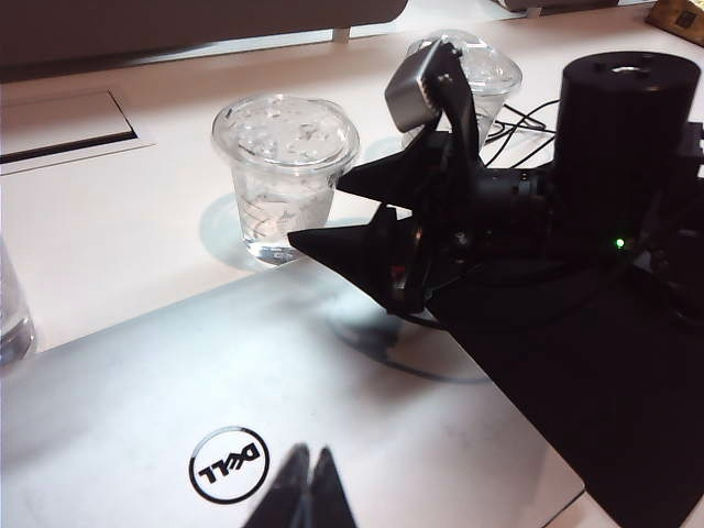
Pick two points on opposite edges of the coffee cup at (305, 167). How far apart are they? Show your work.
Real size ~ 8.8 cm
Opposite edges: (234, 190), (359, 151)
Size in pixels = sqrt((359 - 234)**2 + (190 - 151)**2) = 131 px
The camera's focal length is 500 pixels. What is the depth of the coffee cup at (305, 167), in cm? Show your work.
Distance = focal length * real size / size in pixels = 500 * 8.8 / 131 = 33.6 cm
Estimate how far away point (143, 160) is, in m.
0.453
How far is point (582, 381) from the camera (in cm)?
34.7
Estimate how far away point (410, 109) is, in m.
0.257
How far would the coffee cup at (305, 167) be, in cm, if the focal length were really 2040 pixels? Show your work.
Distance = focal length * real size / size in pixels = 2040 * 8.8 / 131 = 137.0 cm
